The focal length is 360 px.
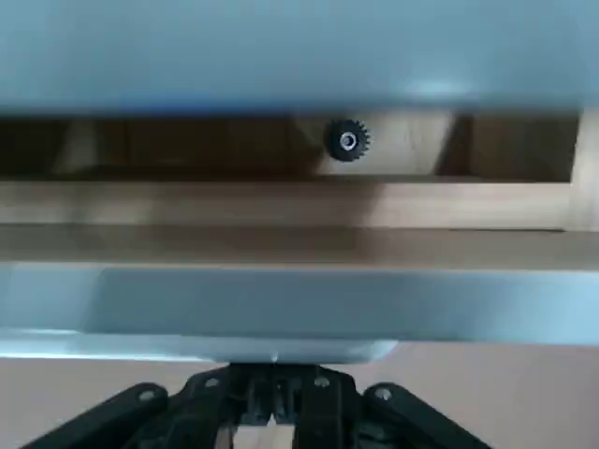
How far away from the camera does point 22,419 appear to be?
43.7cm

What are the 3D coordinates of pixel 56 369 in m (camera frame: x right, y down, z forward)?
(-0.289, 0.165, 0.421)

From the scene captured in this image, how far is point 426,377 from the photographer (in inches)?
15.80

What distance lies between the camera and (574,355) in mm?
386

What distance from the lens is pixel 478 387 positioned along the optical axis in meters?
0.40

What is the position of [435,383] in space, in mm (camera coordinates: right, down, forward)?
(149, 173, 402)

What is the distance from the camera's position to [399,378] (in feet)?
1.32

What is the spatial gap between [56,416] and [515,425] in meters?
0.54

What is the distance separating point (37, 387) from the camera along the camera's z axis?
0.43 m

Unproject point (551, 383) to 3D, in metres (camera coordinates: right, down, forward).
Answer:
(0.273, 0.170, 0.393)

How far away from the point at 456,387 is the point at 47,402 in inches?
18.86

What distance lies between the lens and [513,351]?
1.278ft

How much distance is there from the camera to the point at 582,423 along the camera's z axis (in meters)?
0.40

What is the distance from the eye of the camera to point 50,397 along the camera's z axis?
428mm
